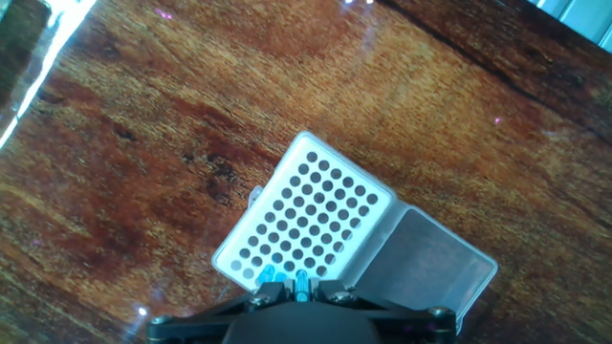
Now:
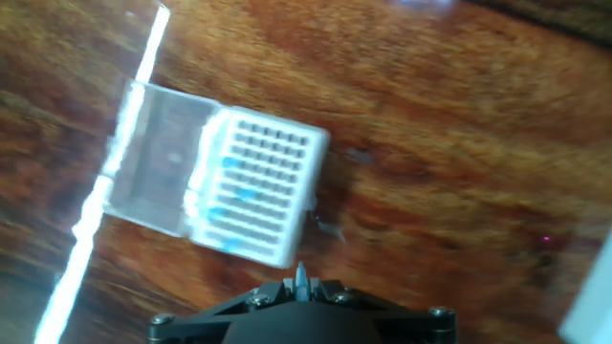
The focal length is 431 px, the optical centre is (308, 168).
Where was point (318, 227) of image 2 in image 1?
out of view
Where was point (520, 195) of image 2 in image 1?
[204, 94]
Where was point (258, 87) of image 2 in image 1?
out of view
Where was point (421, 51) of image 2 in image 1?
out of view
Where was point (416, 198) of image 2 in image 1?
[96, 75]
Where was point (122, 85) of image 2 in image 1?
out of view
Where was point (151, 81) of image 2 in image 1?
out of view
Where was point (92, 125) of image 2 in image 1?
out of view
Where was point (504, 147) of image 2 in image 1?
[197, 39]
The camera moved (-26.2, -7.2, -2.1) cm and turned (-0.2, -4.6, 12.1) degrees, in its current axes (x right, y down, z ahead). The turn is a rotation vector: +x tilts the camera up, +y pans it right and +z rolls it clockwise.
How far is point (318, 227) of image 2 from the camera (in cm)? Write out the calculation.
In image 1: out of view, so can't triangulate
Estimated depth ≈ 41.0 cm
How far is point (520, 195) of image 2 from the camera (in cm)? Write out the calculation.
In image 1: (204, 94)
Lens distortion: small
Without the rotation = (204, 94) rotated by (0.2, 4.6, -12.1) degrees = (227, 113)
Parallax in x = 227 - 520 = -293 px
Pixels from centre = 227 - 308 = -81 px
Depth = (focal length × move right - pixels from centre × move ahead) / parallax = (431 × (-26.2) - (-81) × (-2.1)) / (-293) = (-11292.2 - 170.1) / (-293) = -11462.3 / (-293) = 39.1 cm
